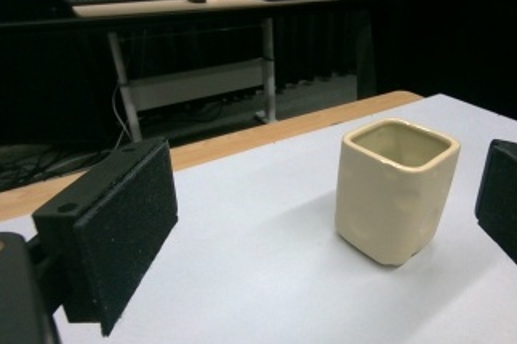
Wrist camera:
Estimate how far from the lens the beige cup is. [metres]
0.283 meters

Determine the physical width of the beige cup. [metres]
0.098 meters

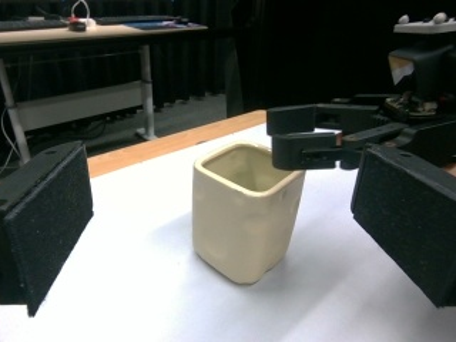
Estimate how far from the lens the beige cup is. [metres]
0.239 meters

